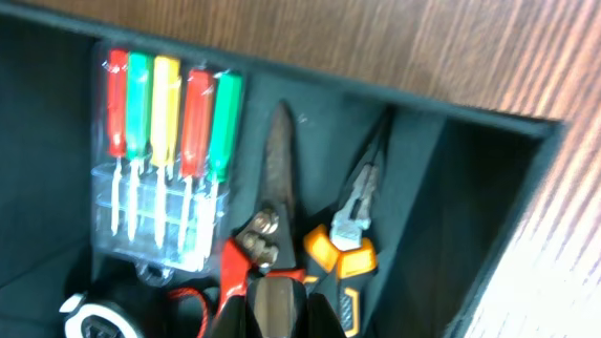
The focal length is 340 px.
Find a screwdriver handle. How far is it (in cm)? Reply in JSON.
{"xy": [116, 62], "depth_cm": 16.0}
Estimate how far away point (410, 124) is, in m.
0.160
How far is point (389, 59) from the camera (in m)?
0.156
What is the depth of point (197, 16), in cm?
16.3
